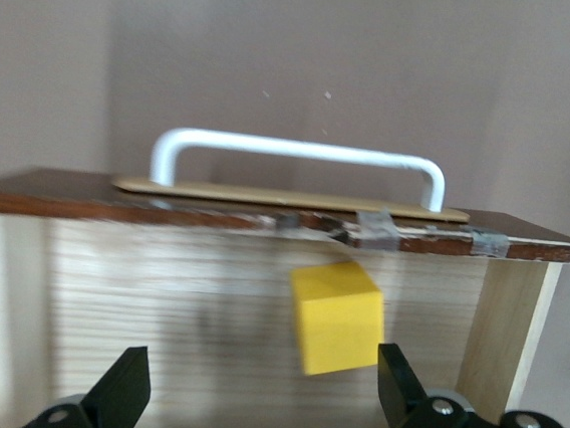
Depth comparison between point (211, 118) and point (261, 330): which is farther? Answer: point (211, 118)
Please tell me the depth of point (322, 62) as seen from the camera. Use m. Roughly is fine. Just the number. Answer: 0.34
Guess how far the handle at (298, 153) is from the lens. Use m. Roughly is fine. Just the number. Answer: 0.21
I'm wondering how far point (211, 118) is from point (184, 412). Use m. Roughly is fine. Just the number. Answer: 0.24
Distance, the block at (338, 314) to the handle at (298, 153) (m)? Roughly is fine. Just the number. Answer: 0.09
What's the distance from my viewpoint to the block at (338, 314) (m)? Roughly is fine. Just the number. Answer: 0.22
